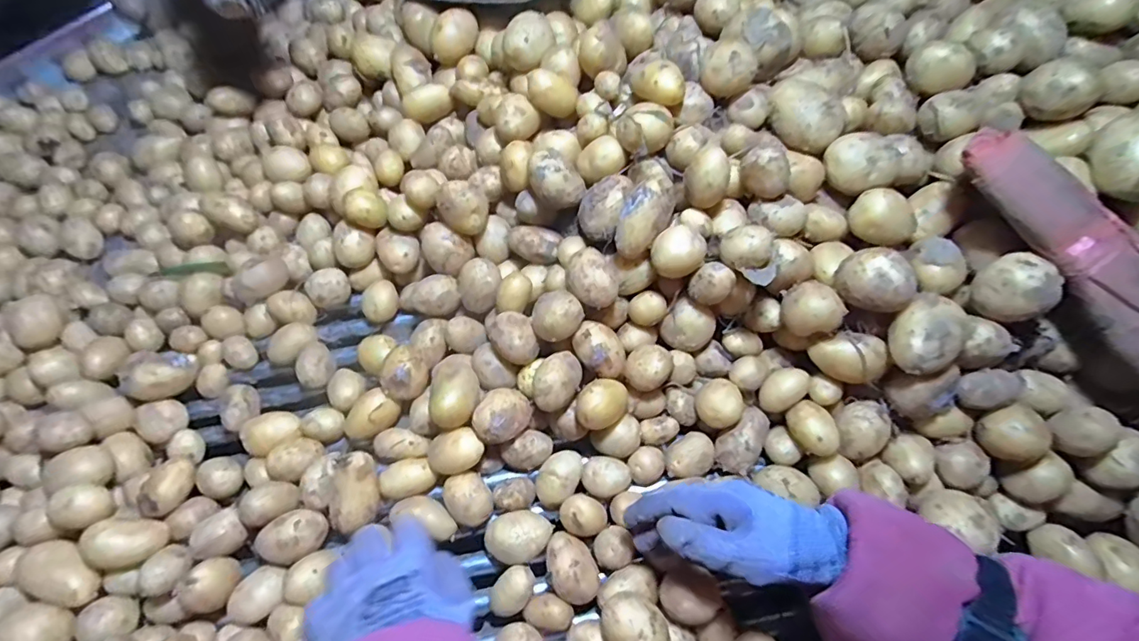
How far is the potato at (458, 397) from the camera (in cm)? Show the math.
Endpoints: (460, 354), (450, 430)
Real size ≈ 6.8 cm
Size in pixels = sqrt((460 - 450)^2 + (430 - 354)^2) = 77 px
Focal length ≈ 500 px
Distance from the camera = focal length * real size / size in pixels = 500 * 6.8 / 77 = 44.2 cm
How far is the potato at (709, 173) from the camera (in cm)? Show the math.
Endpoints: (707, 146), (707, 209)
Real size ≈ 5.3 cm
Size in pixels = 209 - 146 = 63 px
Distance from the camera = focal length * real size / size in pixels = 500 * 5.3 / 63 = 42.1 cm
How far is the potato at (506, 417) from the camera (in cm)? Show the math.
Endpoints: (472, 416), (532, 416)
Real size ≈ 5.3 cm
Size in pixels = 532 - 472 = 60 px
Distance from the camera = focal length * real size / size in pixels = 500 * 5.3 / 60 = 44.2 cm
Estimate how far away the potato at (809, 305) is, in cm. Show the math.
Endpoints: (780, 310), (847, 310)
Real size ≈ 5.6 cm
Size in pixels = 847 - 780 = 67 px
Distance from the camera = focal length * real size / size in pixels = 500 * 5.6 / 67 = 41.8 cm
